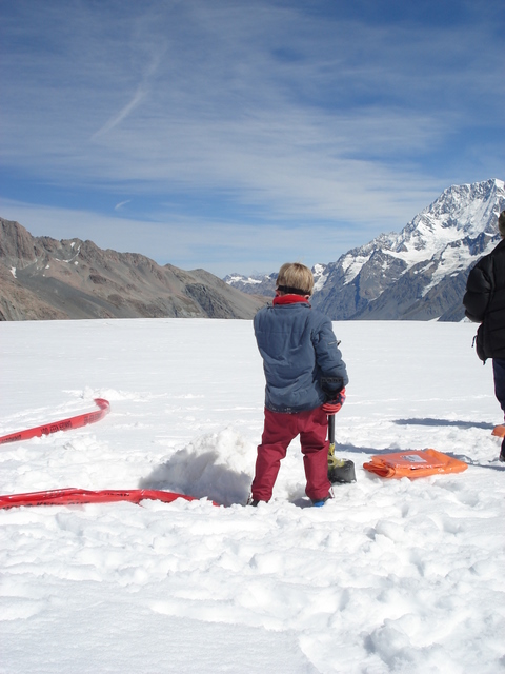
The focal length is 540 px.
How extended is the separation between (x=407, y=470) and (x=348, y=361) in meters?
11.4

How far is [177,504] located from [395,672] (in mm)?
2002

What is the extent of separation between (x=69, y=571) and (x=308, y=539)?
4.28ft

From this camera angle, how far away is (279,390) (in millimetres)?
3820

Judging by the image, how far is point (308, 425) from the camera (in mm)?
3816

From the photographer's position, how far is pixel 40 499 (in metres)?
3.38

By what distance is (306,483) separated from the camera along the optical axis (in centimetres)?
423

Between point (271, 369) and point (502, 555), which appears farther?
point (271, 369)

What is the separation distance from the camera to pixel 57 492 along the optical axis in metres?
3.47

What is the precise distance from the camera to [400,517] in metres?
3.48

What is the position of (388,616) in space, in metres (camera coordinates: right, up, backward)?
(0.59, -1.21, -2.32)

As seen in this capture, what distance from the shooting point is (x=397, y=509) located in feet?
11.8

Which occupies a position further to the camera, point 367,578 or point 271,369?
point 271,369

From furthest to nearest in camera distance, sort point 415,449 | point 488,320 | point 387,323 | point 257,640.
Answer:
point 387,323
point 415,449
point 488,320
point 257,640

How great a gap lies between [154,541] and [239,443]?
1.86 metres

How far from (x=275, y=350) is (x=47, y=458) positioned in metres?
2.65

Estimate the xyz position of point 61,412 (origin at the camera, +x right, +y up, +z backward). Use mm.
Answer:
(-2897, -1141, -8141)

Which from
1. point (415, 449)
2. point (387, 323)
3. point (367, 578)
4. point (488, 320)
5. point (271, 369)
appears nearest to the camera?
point (367, 578)

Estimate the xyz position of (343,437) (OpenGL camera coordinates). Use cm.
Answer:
(107, -118, -632)

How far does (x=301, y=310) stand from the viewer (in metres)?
3.71

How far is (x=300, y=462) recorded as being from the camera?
4836 mm

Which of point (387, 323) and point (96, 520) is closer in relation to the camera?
point (96, 520)

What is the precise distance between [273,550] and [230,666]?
0.98 metres
